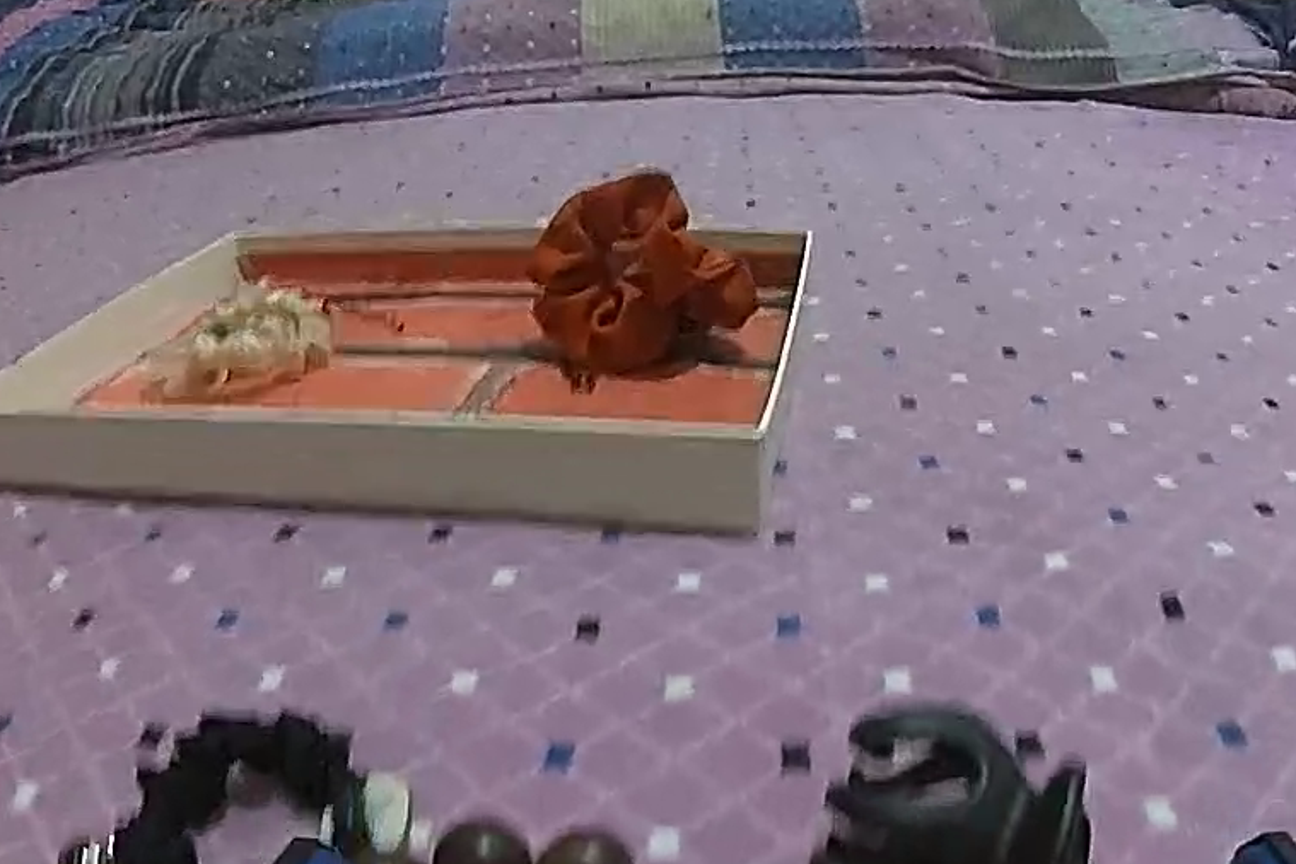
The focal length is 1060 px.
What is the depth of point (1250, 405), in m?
0.411
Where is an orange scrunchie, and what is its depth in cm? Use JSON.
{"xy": [624, 279], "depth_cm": 42.6}
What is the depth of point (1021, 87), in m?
1.160
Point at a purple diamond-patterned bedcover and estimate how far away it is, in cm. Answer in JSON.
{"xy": [1192, 448], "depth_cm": 37.7}
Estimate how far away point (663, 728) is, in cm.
24.1
